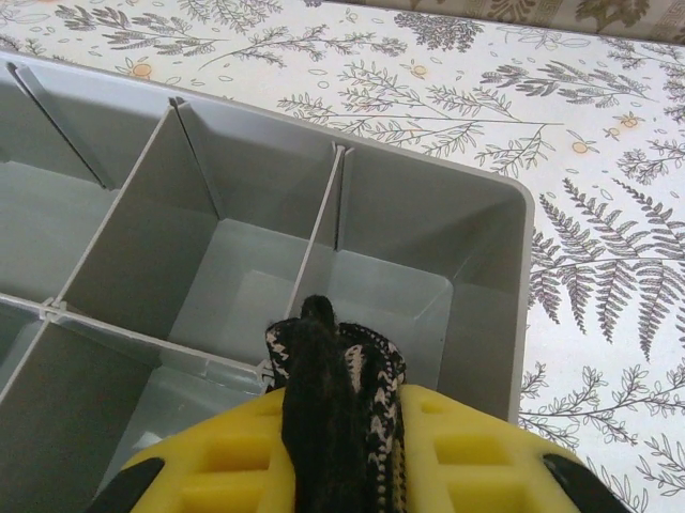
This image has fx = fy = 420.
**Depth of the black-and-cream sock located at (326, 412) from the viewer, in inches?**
about 2.7 in

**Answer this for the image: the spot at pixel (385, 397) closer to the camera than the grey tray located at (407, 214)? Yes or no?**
yes

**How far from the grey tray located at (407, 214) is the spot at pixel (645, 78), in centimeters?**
about 22.9 cm

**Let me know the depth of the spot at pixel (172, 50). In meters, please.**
about 0.261 m

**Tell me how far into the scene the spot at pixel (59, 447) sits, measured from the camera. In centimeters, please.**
about 13.0 cm

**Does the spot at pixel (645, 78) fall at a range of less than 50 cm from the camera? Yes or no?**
yes

